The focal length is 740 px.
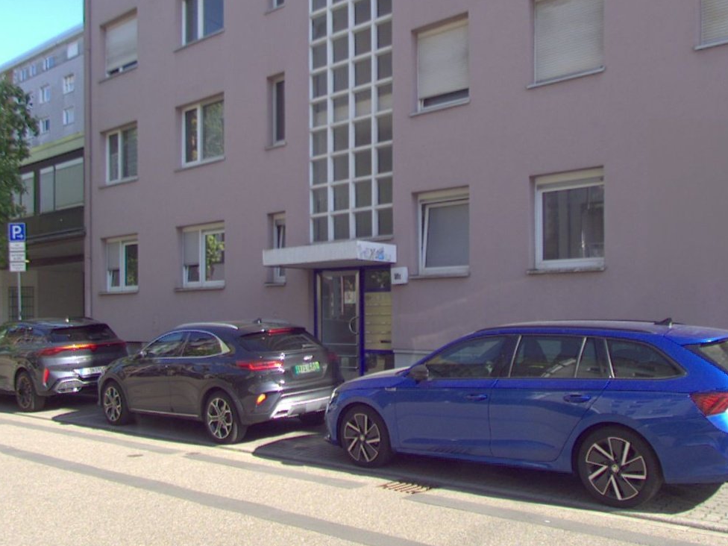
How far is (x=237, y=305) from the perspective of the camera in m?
15.8

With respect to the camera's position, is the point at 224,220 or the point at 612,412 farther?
the point at 224,220

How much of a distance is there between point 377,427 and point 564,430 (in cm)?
202

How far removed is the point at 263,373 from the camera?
896 cm

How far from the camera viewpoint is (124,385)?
10701mm

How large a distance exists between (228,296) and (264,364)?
709cm

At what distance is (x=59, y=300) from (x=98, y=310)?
10.5m

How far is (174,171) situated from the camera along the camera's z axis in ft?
57.2

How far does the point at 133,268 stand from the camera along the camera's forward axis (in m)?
21.8

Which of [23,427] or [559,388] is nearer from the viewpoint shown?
[559,388]

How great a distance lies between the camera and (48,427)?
11.2m

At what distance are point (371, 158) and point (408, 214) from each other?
12.0ft

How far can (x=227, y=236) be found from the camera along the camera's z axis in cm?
1605

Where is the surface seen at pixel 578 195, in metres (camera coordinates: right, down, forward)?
(3.95, -1.38, 13.90)

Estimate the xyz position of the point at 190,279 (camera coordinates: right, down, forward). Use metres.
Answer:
(-4.14, 0.14, 17.63)

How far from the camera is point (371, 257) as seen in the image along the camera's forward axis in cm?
1248

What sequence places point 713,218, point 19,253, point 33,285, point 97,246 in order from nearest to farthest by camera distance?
point 713,218 < point 19,253 < point 97,246 < point 33,285

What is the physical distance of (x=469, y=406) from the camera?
22.4 ft

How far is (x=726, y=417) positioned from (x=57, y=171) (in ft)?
79.6

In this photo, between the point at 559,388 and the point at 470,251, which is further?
the point at 470,251

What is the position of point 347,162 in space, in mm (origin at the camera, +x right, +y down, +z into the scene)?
(-346, -2223, 15637)

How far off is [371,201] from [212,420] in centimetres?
794

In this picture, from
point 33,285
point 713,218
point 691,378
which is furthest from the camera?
point 33,285
